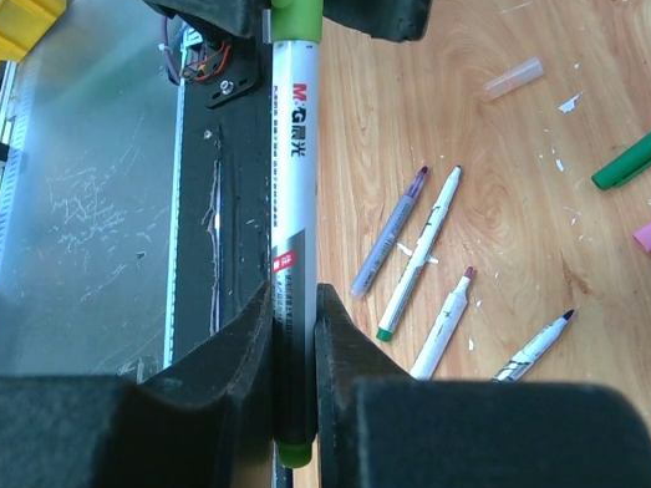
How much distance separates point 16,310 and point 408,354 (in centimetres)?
51.2

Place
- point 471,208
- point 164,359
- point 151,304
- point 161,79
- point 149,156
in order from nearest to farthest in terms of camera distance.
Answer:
1. point 471,208
2. point 164,359
3. point 151,304
4. point 149,156
5. point 161,79

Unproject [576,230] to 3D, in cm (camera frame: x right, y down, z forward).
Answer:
(14.9, -0.8, 28.8)

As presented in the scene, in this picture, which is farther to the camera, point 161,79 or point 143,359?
point 161,79

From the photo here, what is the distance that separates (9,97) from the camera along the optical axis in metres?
0.80

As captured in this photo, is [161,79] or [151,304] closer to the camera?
[151,304]

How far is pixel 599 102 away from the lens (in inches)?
11.84

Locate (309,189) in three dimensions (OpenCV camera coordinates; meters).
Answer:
(-0.004, -0.012, 0.106)

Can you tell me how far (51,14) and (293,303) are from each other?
875 mm

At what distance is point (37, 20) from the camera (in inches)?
29.95

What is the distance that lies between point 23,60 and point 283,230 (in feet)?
3.05

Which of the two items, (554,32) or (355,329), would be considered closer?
(355,329)

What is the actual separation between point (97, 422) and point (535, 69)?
35.4 cm

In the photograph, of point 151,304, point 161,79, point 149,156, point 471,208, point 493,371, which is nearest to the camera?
point 493,371

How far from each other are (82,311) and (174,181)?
0.17 metres

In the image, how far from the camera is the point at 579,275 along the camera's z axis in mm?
280

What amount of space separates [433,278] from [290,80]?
0.25 metres

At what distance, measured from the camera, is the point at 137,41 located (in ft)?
2.05

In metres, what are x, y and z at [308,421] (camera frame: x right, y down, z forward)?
(-0.004, 0.042, 0.115)

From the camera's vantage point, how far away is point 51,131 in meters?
0.68

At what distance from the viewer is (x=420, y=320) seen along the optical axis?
0.32 metres

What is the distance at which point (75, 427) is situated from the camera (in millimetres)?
32

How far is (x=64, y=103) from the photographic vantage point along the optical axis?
68.3cm
